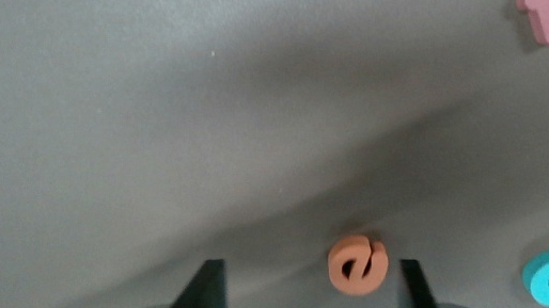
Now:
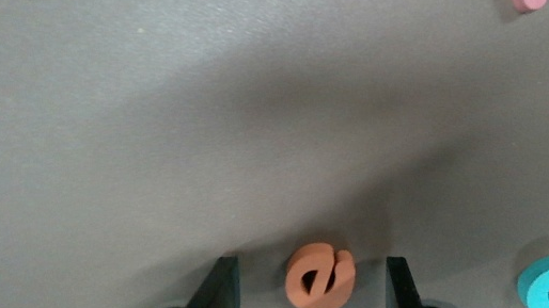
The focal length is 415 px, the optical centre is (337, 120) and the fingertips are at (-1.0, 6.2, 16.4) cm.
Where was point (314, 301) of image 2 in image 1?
[352, 284]
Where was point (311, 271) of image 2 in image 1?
[351, 260]
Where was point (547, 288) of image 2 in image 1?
[548, 277]
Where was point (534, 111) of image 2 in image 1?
[546, 128]
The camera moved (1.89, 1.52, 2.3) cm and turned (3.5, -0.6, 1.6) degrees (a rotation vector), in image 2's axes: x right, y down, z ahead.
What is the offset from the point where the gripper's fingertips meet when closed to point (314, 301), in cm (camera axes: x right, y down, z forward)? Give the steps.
Match in image 1: (352, 284)
Lens distortion: small
With the camera's turn undone = (352, 284) rotated by (-3.5, 0.6, -1.6) degrees = (362, 314)
Parallax in x = 362 - 314 = 48 px
Pixels from centre = 362 - 337 = 25 px
Depth = (focal length · move right - pixels from centre · move ahead) / parallax = (415 · 1.89 - 25 · 2.3) / 48 = (784.35 - 57.5) / 48 = 726.85 / 48 = 15.1 cm
Right of the camera = (x - centre x) · depth / focal length = (314 - 337) · 15.1 / 415 = -0.8 cm
Down from the camera = (y - centre y) · depth / focal length = (301 - 120) · 15.1 / 415 = 6.6 cm
Offset = (right, down, depth) - fingertips = (-0.8, 6.6, 15.1) - (-1.0, 6.2, 16.4) = (0.2, 0.4, -1.3) cm
Between the fingers? yes
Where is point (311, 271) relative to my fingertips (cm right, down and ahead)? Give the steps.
Match in image 1: (351, 260)
Lens distortion: small
With the camera's turn undone = (351, 260) rotated by (-3.5, 0.6, -1.6) degrees = (360, 288)
Parallax in x = 360 - 311 = 49 px
Pixels from centre = 360 - 337 = 23 px
Depth = (focal length · move right - pixels from centre · move ahead) / parallax = (415 · 1.89 - 23 · 2.3) / 49 = (784.35 - 52.9) / 49 = 731.45 / 49 = 14.9 cm
Right of the camera = (x - centre x) · depth / focal length = (311 - 337) · 14.9 / 415 = -0.9 cm
Down from the camera = (y - centre y) · depth / focal length = (271 - 120) · 14.9 / 415 = 5.4 cm
Offset = (right, down, depth) - fingertips = (-0.9, 5.4, 14.9) - (-1.0, 6.2, 16.4) = (0.1, -0.8, -1.5) cm
Between the fingers? yes
